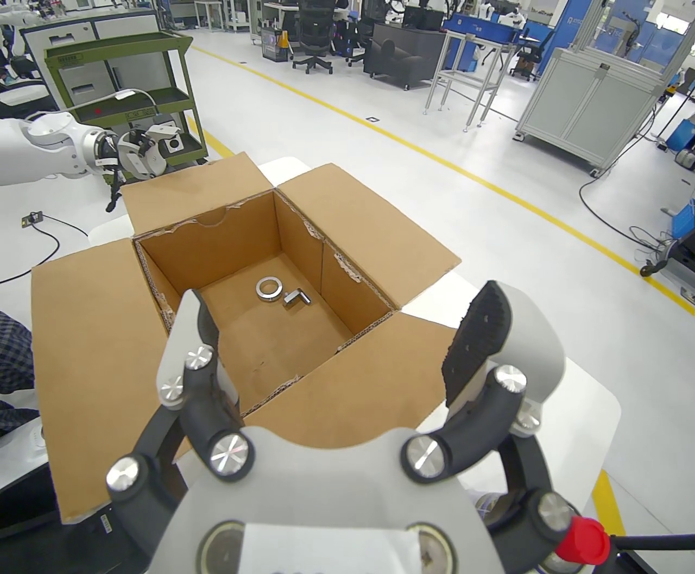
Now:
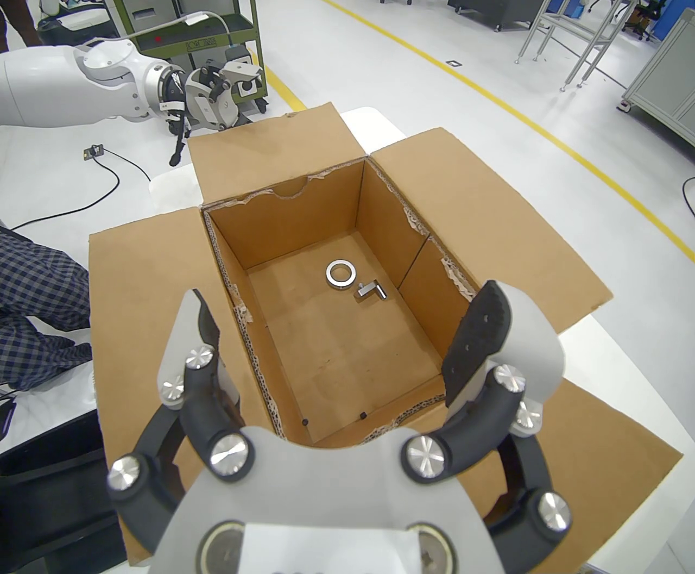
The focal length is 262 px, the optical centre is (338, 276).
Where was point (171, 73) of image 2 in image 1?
[105, 136]
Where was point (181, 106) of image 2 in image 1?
[115, 162]
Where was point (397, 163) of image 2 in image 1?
[298, 191]
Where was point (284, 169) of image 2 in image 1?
[205, 204]
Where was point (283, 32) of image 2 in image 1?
[219, 102]
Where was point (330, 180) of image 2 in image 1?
[246, 209]
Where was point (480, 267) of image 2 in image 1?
[362, 255]
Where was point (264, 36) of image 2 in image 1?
[201, 105]
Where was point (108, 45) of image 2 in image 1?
[49, 117]
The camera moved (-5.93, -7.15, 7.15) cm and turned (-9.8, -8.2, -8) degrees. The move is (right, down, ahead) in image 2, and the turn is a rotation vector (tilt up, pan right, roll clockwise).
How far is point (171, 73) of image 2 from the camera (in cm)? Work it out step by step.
In image 1: (105, 136)
Lens distortion: too large to triangulate
Depth by eye: about 34.2 cm
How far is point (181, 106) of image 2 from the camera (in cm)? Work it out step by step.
In image 1: (115, 162)
Lens distortion: too large to triangulate
Depth by eye: about 35.0 cm
